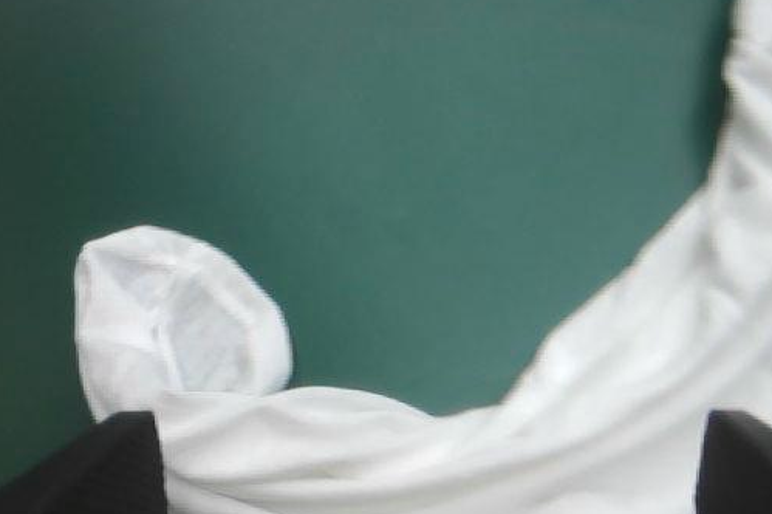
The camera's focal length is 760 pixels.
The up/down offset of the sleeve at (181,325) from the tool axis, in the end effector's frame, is 8cm down.
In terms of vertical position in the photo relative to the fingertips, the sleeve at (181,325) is further up.
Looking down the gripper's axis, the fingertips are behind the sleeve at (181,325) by 22cm.
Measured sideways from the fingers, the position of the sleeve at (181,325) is 11cm left.
